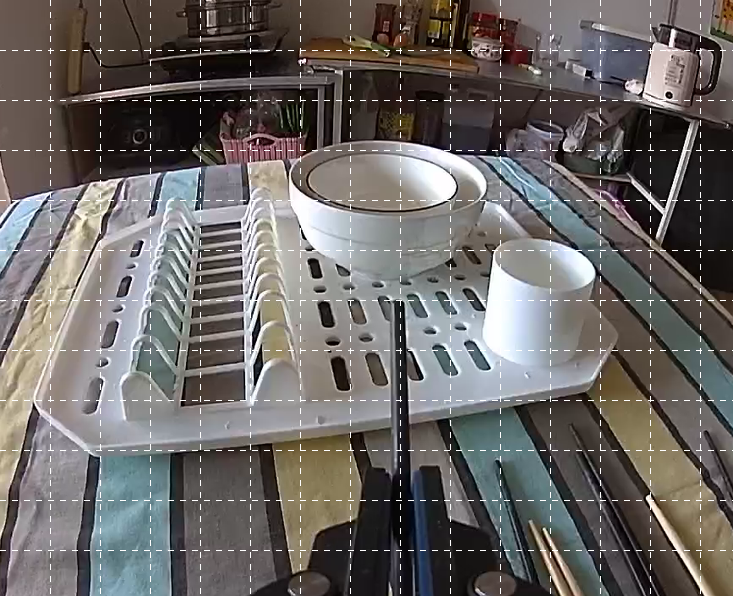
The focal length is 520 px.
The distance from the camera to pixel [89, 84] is 1.216 metres.
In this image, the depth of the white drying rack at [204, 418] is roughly 0.279 metres.
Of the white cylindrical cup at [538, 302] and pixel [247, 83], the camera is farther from pixel [247, 83].
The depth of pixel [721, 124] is 1.189 metres.
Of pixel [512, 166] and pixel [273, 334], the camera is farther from pixel [512, 166].
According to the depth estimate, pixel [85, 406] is 0.280 metres from the camera.
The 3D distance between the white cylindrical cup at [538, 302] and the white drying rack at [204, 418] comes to 0.207 metres.
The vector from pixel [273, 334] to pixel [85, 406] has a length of 0.126 metres.
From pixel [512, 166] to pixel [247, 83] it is 0.767 metres.
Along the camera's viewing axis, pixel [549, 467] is 0.273 metres out.
